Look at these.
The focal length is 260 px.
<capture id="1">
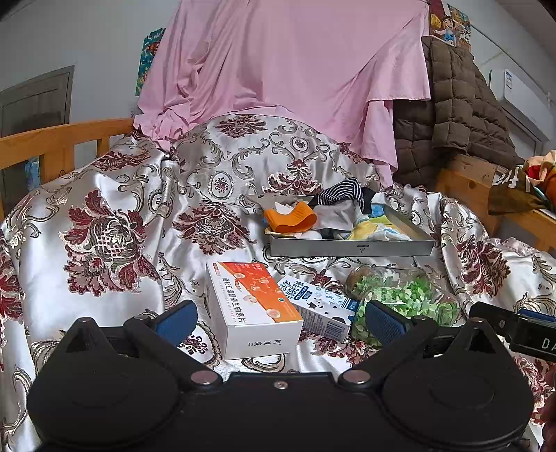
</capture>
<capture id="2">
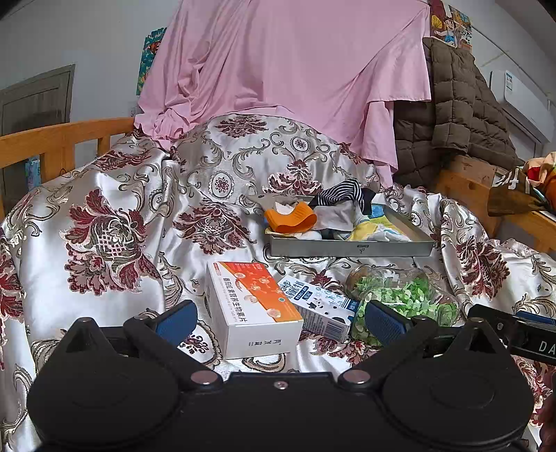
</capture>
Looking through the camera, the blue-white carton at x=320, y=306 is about 308 millimetres away.
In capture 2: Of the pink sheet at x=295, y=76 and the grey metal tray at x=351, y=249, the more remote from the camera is the pink sheet.
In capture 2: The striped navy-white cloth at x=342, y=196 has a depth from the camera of 490 millimetres.
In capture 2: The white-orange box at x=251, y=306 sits 244 millimetres from the camera.
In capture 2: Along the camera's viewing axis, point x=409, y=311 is 280 millimetres out.
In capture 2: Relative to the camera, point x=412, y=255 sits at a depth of 485 millimetres.
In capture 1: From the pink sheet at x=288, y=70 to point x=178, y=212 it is 871 millimetres.
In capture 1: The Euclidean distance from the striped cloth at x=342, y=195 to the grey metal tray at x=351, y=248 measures 107 millimetres.
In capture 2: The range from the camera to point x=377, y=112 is 806 millimetres.
